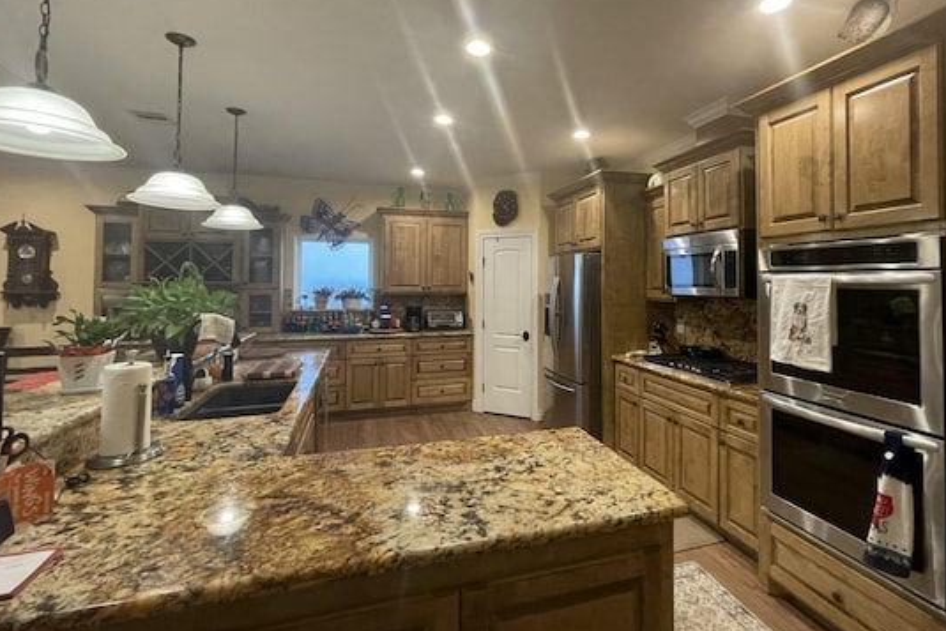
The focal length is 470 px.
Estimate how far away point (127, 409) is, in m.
1.35
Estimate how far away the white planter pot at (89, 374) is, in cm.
176.9
